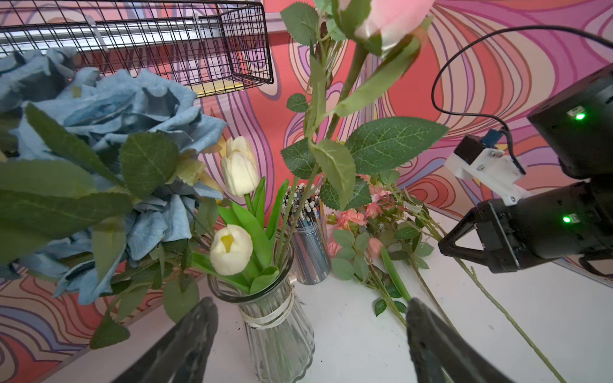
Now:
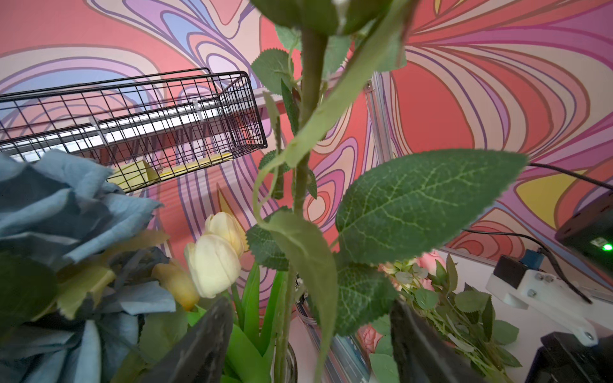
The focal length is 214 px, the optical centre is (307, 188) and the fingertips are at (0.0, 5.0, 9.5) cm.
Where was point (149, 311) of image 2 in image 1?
[209, 196]
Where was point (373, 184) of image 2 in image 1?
[370, 131]
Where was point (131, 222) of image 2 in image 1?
[216, 133]
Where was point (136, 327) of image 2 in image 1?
[195, 206]
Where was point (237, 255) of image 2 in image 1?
[257, 169]
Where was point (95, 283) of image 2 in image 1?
[198, 168]
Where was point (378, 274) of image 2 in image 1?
[364, 182]
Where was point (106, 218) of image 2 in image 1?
[198, 127]
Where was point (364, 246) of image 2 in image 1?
[360, 165]
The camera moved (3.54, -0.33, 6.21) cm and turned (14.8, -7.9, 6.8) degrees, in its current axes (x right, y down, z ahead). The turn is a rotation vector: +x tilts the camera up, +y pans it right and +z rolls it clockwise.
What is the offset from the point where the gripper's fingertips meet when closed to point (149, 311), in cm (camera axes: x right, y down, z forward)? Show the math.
In image 1: (209, 196)
Lens distortion: small
Without the rotation = (209, 196) rotated by (-14.8, 7.9, -6.8) degrees = (244, 261)
Shift in x = 244 - 149 = 95 px
Pixels from centre = 244 - 307 = -63 px
Depth = (focal length * move right - pixels from centre * move ahead) / shift = (214 * 3.54 - (-63) * 6.21) / 95 = (757.56 - (-391.23)) / 95 = 1148.79 / 95 = 12.1 cm
Right of the camera ≈ -8.9 cm
Down from the camera ≈ 6.5 cm
Offset = (right, down, depth) - fingertips = (-8.9, 6.5, 12.1) - (0.0, 5.0, 9.5) = (-8.9, 1.5, 2.6) cm
Would closing now pinch that exact spot? no
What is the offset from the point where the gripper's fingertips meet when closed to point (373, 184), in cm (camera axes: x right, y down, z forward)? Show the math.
In image 1: (370, 131)
Lens distortion: small
Without the rotation = (370, 131) rotated by (-14.8, 7.9, -6.8) degrees = (396, 177)
Shift in x = 396 - 373 = 23 px
Pixels from centre = 396 - 307 = 89 px
Depth = (focal length * move right - pixels from centre * move ahead) / shift = (214 * 3.54 - 89 * 6.21) / 23 = (757.56 - 552.69) / 23 = 204.87 / 23 = 8.9 cm
Right of the camera = (x - centre x) * depth / focal length = (373 - 307) * 8.9 / 214 = 2.7 cm
Down from the camera = (y - centre y) * depth / focal length = (184 - 188) * 8.9 / 214 = -0.2 cm
Offset = (right, down, depth) - fingertips = (2.7, -0.2, 8.9) - (0.0, 5.0, 9.5) = (2.7, -5.2, -0.6) cm
Would closing now pinch that exact spot? no
